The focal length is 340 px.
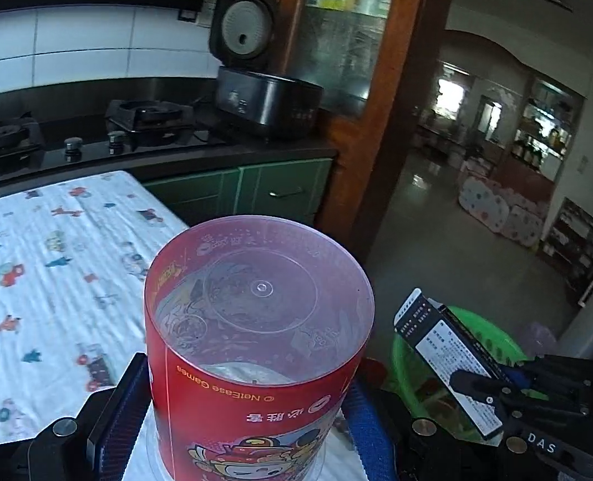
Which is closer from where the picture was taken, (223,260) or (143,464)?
(223,260)

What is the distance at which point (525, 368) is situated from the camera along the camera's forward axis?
8.15 inches

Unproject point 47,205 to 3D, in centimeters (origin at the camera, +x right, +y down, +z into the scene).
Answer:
(-36.4, -6.2, 40.9)

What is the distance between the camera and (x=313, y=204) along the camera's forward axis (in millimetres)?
1176

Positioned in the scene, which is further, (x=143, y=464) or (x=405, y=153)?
(x=405, y=153)

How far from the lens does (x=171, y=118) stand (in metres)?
0.872

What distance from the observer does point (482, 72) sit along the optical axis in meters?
4.164

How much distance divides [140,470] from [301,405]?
0.622ft

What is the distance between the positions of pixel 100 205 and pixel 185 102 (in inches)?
34.16

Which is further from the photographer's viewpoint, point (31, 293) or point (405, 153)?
point (405, 153)

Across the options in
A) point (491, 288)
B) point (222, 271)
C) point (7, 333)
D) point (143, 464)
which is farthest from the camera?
point (491, 288)

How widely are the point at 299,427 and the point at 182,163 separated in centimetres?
72.7

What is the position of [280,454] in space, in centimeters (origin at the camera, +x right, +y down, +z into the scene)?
(-0.3, 5.7, 7.9)

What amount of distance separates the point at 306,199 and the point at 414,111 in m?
0.518

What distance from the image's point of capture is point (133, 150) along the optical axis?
695 millimetres

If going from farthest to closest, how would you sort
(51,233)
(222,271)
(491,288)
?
(491,288) → (51,233) → (222,271)

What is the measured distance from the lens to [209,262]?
0.273 ft

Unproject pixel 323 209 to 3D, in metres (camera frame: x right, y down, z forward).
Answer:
(0.099, -0.115, 1.252)

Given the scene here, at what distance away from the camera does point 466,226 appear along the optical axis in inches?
128.13

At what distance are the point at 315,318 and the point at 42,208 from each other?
0.499m

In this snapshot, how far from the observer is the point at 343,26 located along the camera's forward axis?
1.047 metres

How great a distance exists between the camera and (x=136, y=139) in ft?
2.482

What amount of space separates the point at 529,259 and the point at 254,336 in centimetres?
403.9
